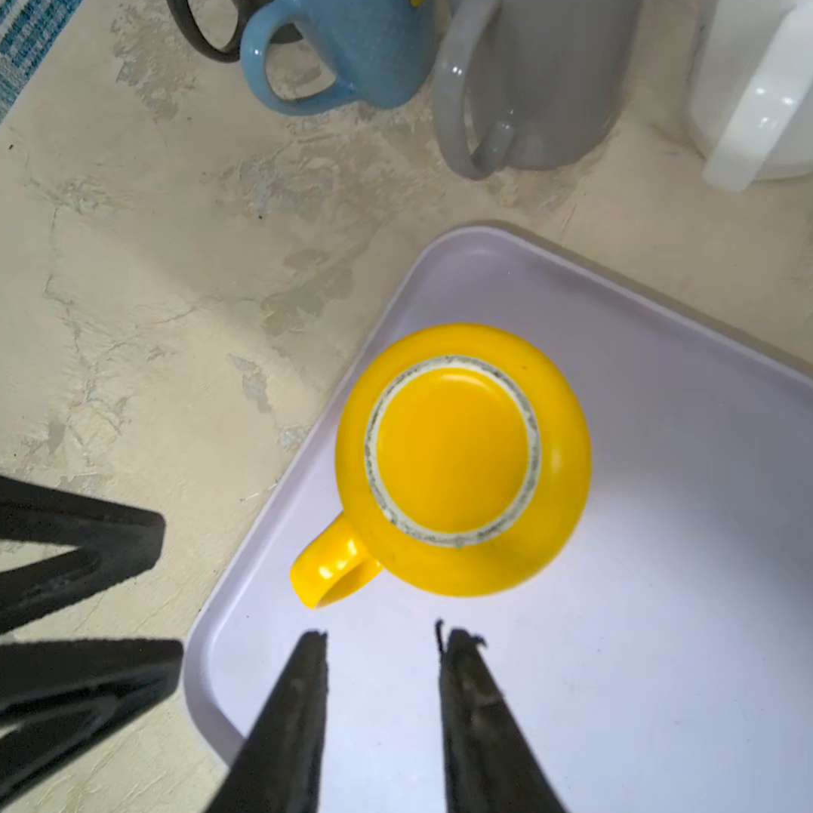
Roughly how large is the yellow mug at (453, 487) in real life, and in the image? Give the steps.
Real size ≈ 7.4 cm
Edge pixels: (420, 588), (505, 332)
Apparent size = sqrt((505 - 420)^2 + (588 - 332)^2) = 270 px
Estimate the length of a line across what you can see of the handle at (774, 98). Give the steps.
Real size ≈ 1.5 cm
Edge pixels: (747, 83), (796, 110)
Apparent size = sqrt((796 - 747)^2 + (110 - 83)^2) = 56 px
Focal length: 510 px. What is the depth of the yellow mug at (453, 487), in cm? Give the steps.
Depth = focal length * real size / apparent size = 510 * 7.4 / 270 = 14.0 cm
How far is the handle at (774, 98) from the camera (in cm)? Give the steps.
Depth = focal length * real size / apparent size = 510 * 1.5 / 56 = 13.7 cm
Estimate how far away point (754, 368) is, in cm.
21.4
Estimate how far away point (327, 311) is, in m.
0.285
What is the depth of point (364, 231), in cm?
29.0
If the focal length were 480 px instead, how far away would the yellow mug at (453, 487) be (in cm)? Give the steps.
Depth = focal length * real size / apparent size = 480 * 7.4 / 270 = 13.2 cm
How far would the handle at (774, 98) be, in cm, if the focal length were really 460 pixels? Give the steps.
Depth = focal length * real size / apparent size = 460 * 1.5 / 56 = 12.3 cm
